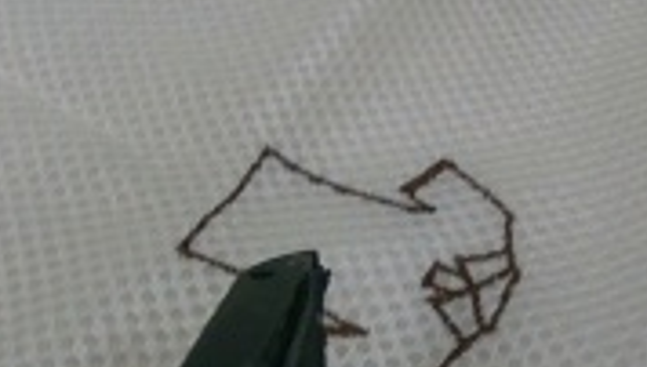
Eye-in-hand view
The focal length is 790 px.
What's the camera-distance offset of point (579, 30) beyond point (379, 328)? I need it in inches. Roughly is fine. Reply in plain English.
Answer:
About 2 inches further away.
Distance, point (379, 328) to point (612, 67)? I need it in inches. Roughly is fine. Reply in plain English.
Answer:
roughly 4 inches
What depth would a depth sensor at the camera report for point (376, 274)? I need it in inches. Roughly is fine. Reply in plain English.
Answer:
About 6 inches from the camera.
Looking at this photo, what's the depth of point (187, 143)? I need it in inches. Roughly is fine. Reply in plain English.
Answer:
I'd say 7 inches.
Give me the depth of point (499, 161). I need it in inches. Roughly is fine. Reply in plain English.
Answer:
The depth is 7 inches.
